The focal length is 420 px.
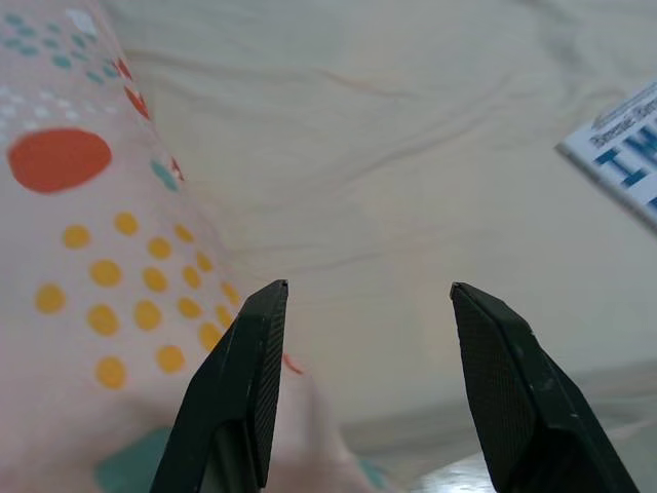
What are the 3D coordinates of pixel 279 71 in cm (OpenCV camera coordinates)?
(-5.7, -21.3, 51.8)

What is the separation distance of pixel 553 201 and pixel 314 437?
0.323m

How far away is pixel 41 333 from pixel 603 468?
0.225 m

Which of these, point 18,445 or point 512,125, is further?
point 512,125

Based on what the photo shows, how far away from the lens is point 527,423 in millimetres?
69

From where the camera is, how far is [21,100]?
28.1 centimetres

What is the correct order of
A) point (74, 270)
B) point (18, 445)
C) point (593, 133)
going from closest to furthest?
1. point (18, 445)
2. point (74, 270)
3. point (593, 133)

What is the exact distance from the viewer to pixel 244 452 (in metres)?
0.070

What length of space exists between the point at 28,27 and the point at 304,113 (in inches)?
10.36

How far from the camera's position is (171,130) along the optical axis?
0.464m

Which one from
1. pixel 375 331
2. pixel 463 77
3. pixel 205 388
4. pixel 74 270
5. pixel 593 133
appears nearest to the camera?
pixel 205 388

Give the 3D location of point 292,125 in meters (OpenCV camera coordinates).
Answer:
(-0.038, -0.131, 0.469)

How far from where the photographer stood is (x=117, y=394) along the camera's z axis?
0.194m

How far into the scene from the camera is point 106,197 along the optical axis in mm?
248

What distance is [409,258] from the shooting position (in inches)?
14.90

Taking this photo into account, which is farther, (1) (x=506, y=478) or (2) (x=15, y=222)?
(2) (x=15, y=222)

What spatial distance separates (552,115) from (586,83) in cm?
6.9

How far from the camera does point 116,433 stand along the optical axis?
0.192 metres

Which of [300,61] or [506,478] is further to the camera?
[300,61]

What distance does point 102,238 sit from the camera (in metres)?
0.230

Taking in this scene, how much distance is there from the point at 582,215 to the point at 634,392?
15.9 centimetres

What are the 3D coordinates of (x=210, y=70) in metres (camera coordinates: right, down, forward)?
(-0.145, -0.217, 0.524)

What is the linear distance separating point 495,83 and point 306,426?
17.65 inches
